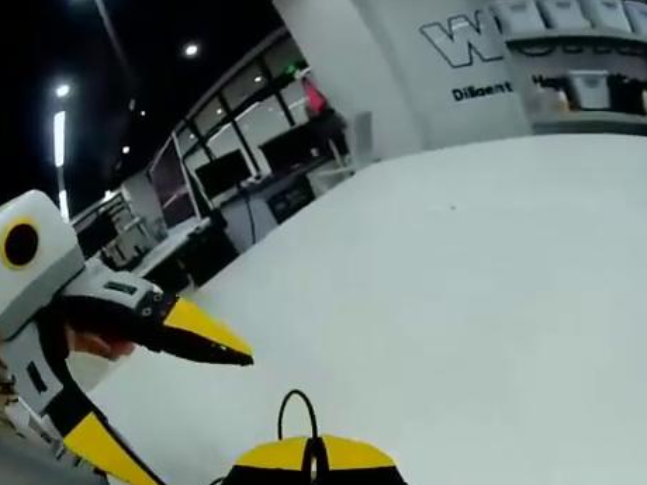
sensor-to-spot at (549, 311) distance: 19.2 centimeters
distance between the spot at (495, 245) and the spot at (549, 311): 13.2 centimeters
camera-nearest of the spot at (495, 245) and the spot at (564, 301): the spot at (564, 301)
the spot at (229, 436) camera range: 20.7 centimeters
excess range of the spot at (390, 409) relative to the spot at (525, 419): 5.4 centimeters
measured depth of the spot at (462, 203): 46.3 centimeters
distance the spot at (525, 419) to the spot at (564, 301): 12.1 centimeters
